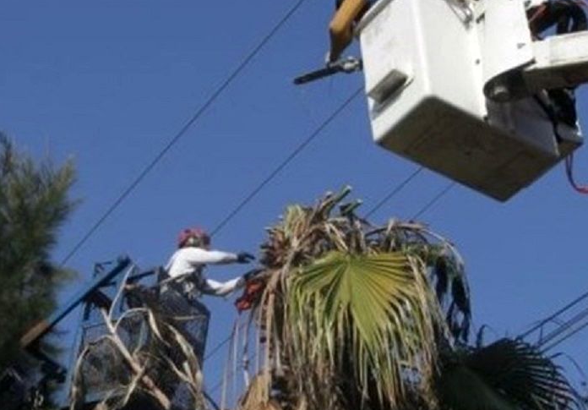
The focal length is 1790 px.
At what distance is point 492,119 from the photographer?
6.25 meters

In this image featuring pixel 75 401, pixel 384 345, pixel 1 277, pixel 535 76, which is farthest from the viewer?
pixel 1 277

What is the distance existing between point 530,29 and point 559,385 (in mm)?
4749

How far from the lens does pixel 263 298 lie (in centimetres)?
1054

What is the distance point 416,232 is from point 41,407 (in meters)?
5.24

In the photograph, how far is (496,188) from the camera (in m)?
6.50

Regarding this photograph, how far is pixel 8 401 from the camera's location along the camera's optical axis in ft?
48.9

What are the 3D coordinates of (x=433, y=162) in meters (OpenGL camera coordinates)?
(0.49, 0.15, -6.32)

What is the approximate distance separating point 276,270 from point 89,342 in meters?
2.30

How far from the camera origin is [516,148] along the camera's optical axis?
6335 millimetres

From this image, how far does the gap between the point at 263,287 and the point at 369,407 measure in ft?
3.39

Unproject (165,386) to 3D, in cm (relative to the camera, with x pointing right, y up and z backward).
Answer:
(-87, -123, -1211)

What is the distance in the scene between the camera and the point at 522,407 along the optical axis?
35.4 ft

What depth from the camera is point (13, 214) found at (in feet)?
55.7

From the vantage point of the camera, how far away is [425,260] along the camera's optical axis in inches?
434

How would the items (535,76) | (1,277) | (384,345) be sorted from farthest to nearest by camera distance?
(1,277)
(384,345)
(535,76)

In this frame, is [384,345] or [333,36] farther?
[384,345]

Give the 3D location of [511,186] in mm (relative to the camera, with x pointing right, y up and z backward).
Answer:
(796, 68, -6541)

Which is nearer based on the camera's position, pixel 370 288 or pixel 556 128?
pixel 556 128

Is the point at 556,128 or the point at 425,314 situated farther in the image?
the point at 425,314

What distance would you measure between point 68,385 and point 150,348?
2.93ft

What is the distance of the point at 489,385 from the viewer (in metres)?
10.9

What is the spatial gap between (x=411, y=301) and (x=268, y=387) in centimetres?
100
